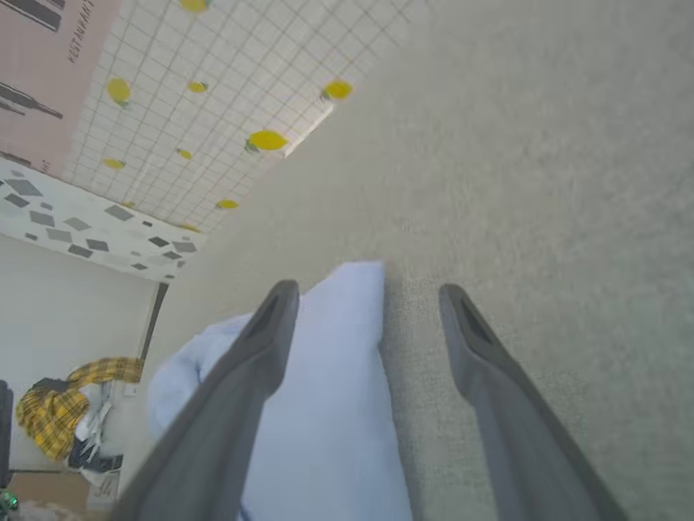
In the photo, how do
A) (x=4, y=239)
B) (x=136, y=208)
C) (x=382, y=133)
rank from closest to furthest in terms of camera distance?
1. (x=382, y=133)
2. (x=136, y=208)
3. (x=4, y=239)

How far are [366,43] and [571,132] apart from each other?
0.746m

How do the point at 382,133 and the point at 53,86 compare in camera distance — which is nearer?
the point at 382,133

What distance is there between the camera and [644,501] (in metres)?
0.099

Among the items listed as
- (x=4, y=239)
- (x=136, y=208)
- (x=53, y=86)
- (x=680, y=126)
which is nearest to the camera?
(x=680, y=126)

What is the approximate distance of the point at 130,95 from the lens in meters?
0.872

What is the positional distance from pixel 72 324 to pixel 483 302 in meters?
2.178

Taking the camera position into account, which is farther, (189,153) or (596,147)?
(189,153)

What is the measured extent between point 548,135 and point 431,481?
16.0 centimetres

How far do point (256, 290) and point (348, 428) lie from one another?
0.189 meters

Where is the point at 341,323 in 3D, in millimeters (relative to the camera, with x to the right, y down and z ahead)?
(-2, 33, 186)

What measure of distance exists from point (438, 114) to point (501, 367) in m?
0.188

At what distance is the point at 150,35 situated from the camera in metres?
0.749

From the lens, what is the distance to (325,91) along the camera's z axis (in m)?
0.867

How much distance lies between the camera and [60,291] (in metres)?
1.754

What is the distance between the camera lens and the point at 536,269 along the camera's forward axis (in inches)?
5.59

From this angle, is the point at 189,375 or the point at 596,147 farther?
the point at 189,375

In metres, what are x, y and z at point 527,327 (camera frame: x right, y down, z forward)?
(0.071, 0.026, 0.138)

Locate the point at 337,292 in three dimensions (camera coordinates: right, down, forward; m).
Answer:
(-0.005, 0.017, 0.193)

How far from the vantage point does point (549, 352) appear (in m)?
0.130

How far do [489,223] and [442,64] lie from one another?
14.1cm

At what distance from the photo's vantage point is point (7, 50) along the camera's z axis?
2.506 feet

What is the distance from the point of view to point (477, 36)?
225mm
